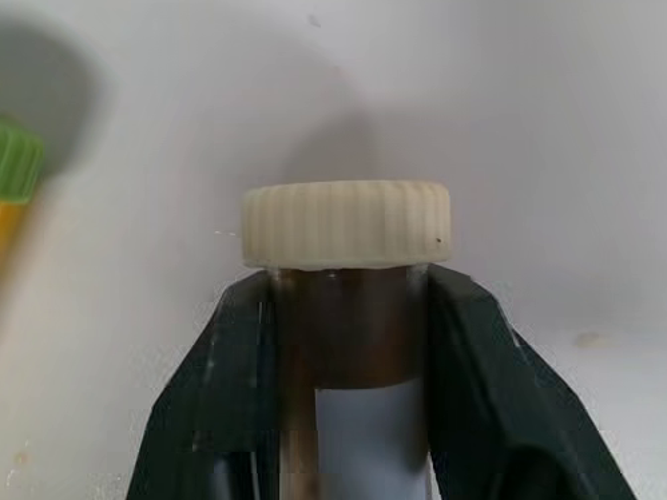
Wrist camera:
### distance from camera to the brown tube @ (353, 360) (centimeters)? Just the number.
8.0

### What's the distance from my viewpoint to the ribbed cream cap @ (346, 222) (centimeters)? Just the number.
7.7

### How much distance separates the camera from the spot at (277, 313) (centimeters)? Just the number.
8.5

